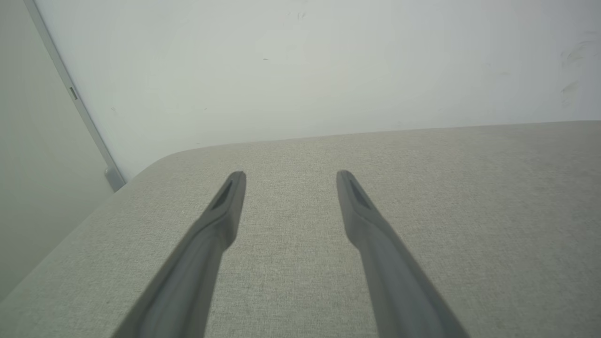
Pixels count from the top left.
What's the range from the camera to the point at (x=447, y=145)?

403 mm.

Depth estimate for the point at (x=184, y=98), please.

702 mm.

Give an estimate of the distance between the point at (x=59, y=27) and the point at (x=184, y=98).

394 mm.

For this image, is the camera closer to the point at (x=59, y=27) or not, when compared with the point at (x=460, y=291)? Reply YES or NO.

NO.

Report the depth value at the point at (x=155, y=188).

406 mm.

What's the depth to the point at (x=323, y=52)?

609 mm.

Tell me the distance from the viewpoint to the point at (x=487, y=40).

569 mm.

distance from the point at (x=447, y=145) to the point at (x=155, y=188)?

525 mm.

